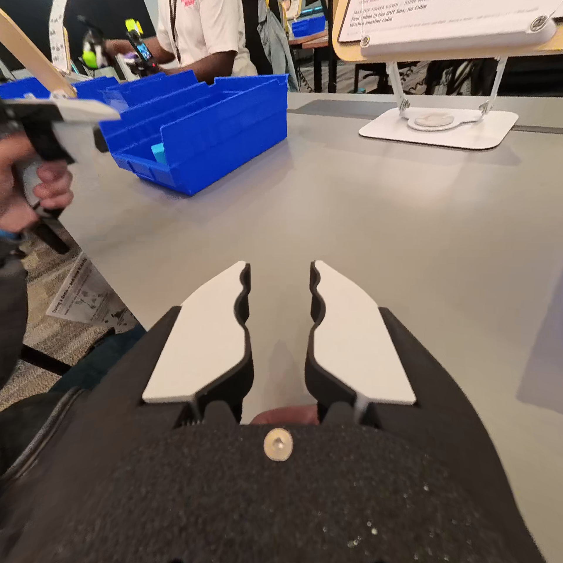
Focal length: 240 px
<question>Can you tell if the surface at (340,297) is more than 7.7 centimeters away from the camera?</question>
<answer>Yes.</answer>
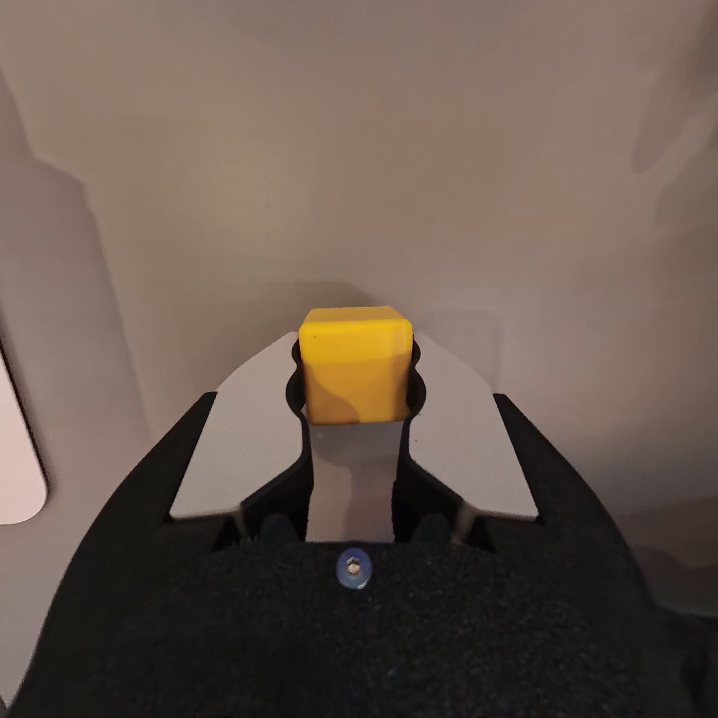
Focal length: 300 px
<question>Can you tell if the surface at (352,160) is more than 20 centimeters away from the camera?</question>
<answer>No.</answer>
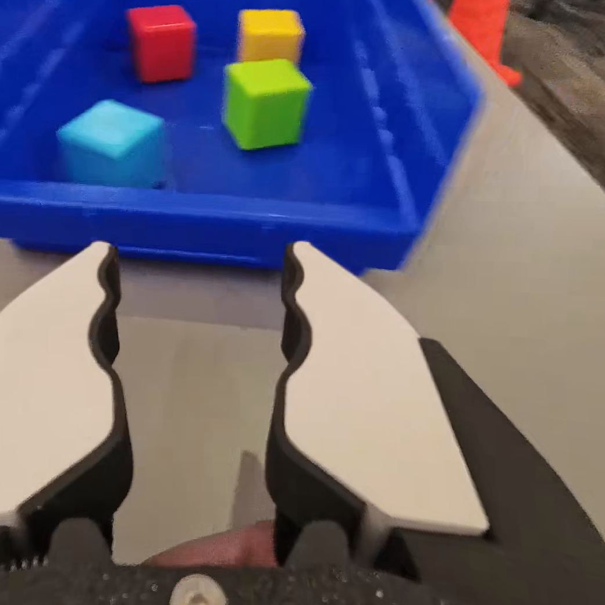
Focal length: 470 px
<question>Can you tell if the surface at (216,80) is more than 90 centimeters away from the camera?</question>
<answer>No.</answer>
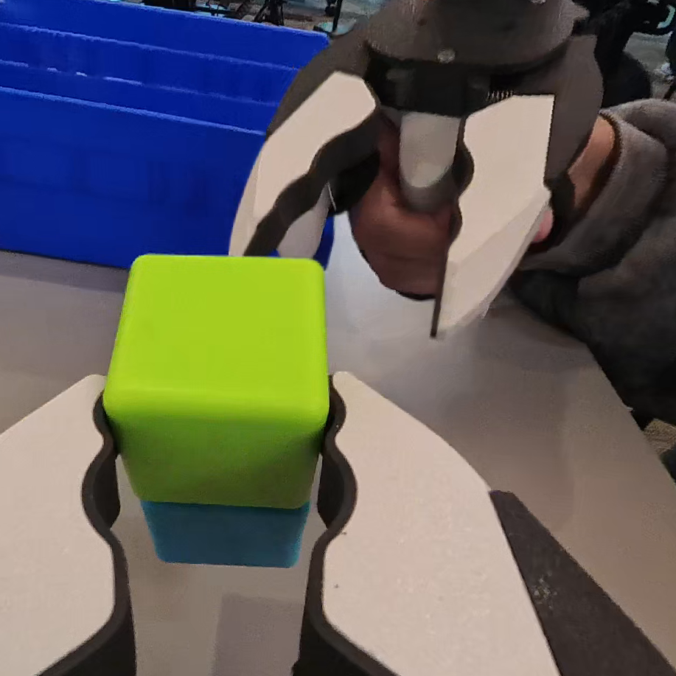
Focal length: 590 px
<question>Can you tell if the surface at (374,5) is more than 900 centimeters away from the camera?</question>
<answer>No.</answer>
